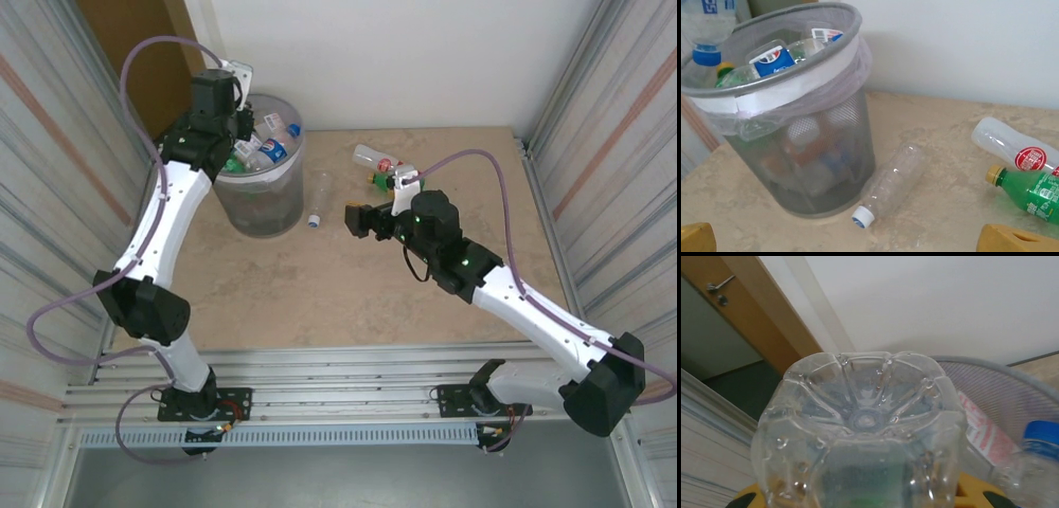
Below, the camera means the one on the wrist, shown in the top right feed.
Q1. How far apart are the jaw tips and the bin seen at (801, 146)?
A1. 9.9 inches.

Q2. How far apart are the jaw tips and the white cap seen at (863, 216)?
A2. 12.4 inches.

